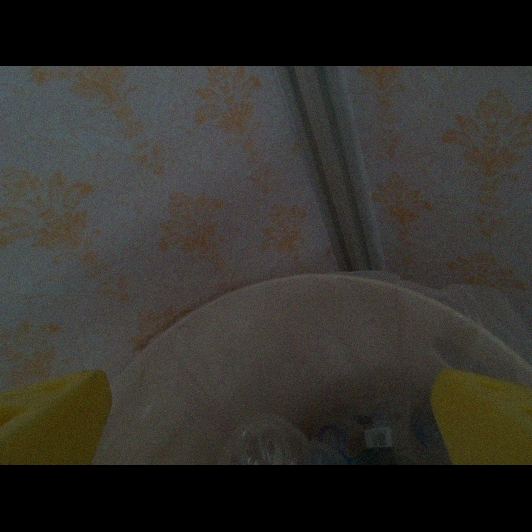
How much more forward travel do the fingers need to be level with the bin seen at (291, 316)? 12.5 cm or so.
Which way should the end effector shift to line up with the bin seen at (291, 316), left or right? Right, I think.
